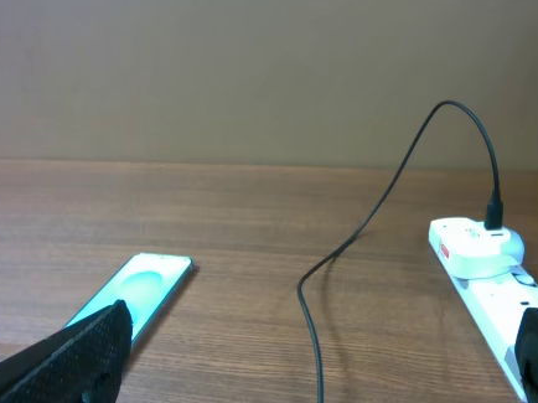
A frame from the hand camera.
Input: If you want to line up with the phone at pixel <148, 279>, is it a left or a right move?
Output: Left, no doubt.
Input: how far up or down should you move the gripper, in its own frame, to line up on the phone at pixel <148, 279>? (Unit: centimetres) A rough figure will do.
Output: It's 18 centimetres down.
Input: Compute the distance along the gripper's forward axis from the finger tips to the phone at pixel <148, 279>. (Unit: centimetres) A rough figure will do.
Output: Looks like 24 centimetres.
